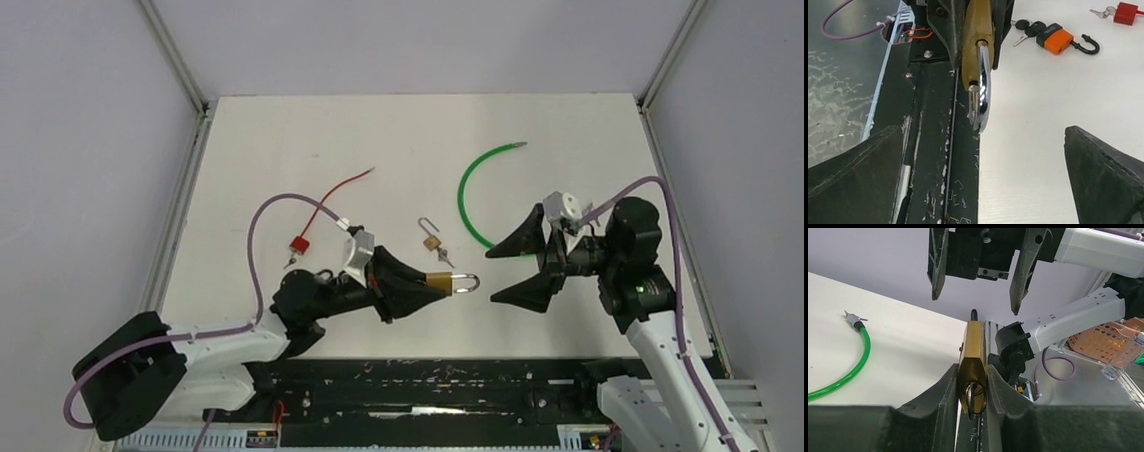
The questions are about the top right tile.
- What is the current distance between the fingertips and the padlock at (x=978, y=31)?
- 5.8 centimetres
